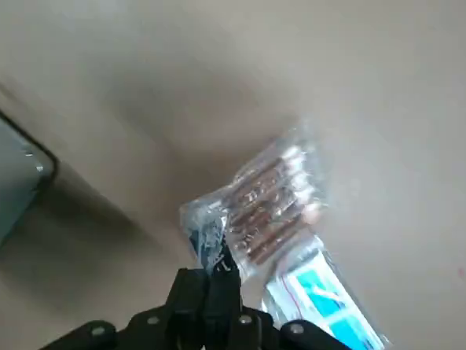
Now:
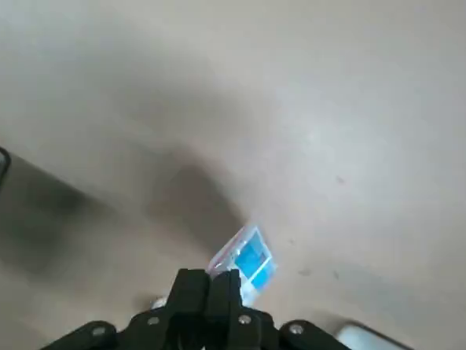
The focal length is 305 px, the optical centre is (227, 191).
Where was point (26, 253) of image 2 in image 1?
[54, 280]
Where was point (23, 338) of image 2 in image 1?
out of view
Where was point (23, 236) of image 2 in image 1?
[56, 260]
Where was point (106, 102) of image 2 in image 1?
[194, 122]
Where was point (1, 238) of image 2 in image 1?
[28, 257]
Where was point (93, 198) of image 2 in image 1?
[150, 232]
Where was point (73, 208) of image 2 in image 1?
[123, 239]
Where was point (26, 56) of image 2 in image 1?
[107, 47]
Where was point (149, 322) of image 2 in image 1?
on the gripper
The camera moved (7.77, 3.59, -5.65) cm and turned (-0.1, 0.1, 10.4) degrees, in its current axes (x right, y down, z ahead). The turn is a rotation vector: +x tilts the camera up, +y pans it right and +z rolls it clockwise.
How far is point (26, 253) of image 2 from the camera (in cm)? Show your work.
Match in image 1: (54, 280)
Lens distortion: small
Corrected for the turn = (54, 280) rotated by (0.1, -0.1, -10.4) degrees = (72, 309)
Shift in y = 309 - 253 = 56 px
Pixels from centre = 309 - 191 = 118 px
Depth = (focal length * move down - pixels from centre * move ahead) / shift = (305 * 3.59 - 118 * (-5.65)) / 56 = (1094.95 - (-666.7)) / 56 = 1761.65 / 56 = 31.5 cm
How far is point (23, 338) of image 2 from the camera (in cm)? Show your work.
Match in image 1: out of view, so can't triangulate
Depth ≈ 33.8 cm
